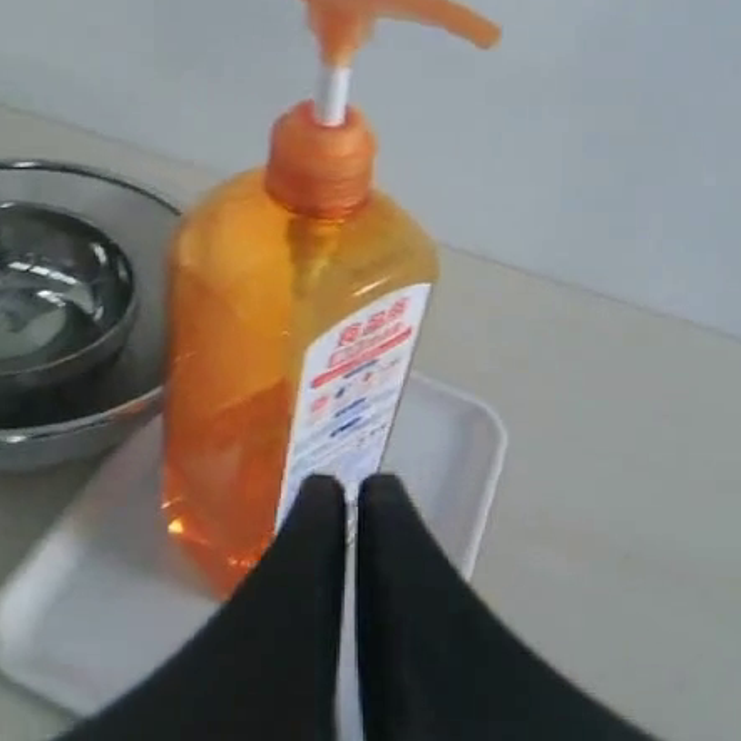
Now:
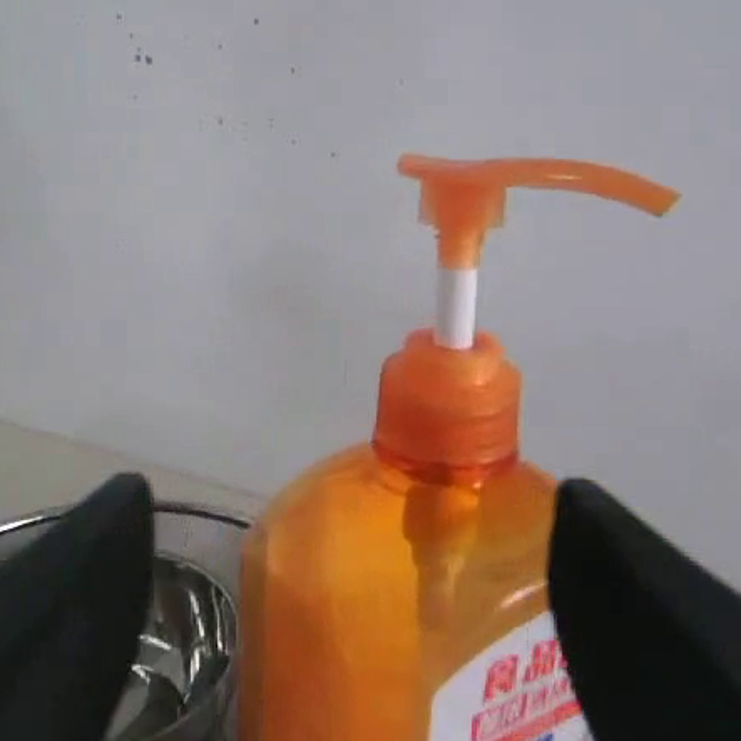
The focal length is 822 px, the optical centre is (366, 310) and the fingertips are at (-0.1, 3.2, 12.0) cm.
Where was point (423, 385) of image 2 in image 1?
[303, 152]
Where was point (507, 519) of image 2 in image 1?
[360, 241]
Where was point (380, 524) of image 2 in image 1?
[267, 239]
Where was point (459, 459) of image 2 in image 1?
[327, 204]
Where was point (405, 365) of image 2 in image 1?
[291, 134]
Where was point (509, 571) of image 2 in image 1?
[359, 275]
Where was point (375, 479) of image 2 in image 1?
[265, 209]
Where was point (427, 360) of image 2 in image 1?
[307, 134]
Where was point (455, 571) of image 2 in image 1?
[322, 275]
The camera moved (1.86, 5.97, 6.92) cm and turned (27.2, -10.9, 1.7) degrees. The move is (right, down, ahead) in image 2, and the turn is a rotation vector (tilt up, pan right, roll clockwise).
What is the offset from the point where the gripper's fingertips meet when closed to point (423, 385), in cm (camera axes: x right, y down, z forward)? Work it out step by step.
In image 1: (303, 152)
Lens distortion: small
Without the rotation = (303, 152) rotated by (-27.2, 10.9, -1.7) degrees = (465, 552)
Parallax in y = 552 - 385 = 167 px
Pixels from centre = 552 - 310 = 242 px
Depth = (focal length * move down - pixels from centre * move ahead) / parallax = (822 * 5.97 - 242 * 6.92) / 167 = (4907.34 - 1674.64) / 167 = 3232.7 / 167 = 19.4 cm
Right of the camera = (x - centre x) * depth / focal length = (423 - 366) * 19.4 / 822 = 1.3 cm
Down from the camera = (y - centre y) * depth / focal length = (385 - 310) * 19.4 / 822 = 1.8 cm
Offset = (right, down, depth) - fingertips = (1.3, 1.8, 19.4) - (-0.1, 3.2, 12.0) = (1.4, -1.4, 7.4) cm
If I closed now, would that point be between the fingertips? no
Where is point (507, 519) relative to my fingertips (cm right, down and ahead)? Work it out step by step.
In image 1: (360, 241)
Lens distortion: small
Without the rotation = (360, 241) rotated by (-27.2, 10.9, -1.7) degrees = (531, 650)
Parallax in y = 650 - 519 = 131 px
Pixels from centre = 650 - 310 = 340 px
Depth = (focal length * move down - pixels from centre * move ahead) / parallax = (822 * 5.97 - 340 * 6.92) / 131 = (4907.34 - 2352.8) / 131 = 2554.54 / 131 = 19.5 cm
Right of the camera = (x - centre x) * depth / focal length = (507 - 366) * 19.5 / 822 = 3.3 cm
Down from the camera = (y - centre y) * depth / focal length = (519 - 310) * 19.5 / 822 = 5.0 cm
Offset = (right, down, depth) - fingertips = (3.3, 5.0, 19.5) - (-0.1, 3.2, 12.0) = (3.4, 1.8, 7.5) cm
If I closed now, would that point be between the fingertips? no
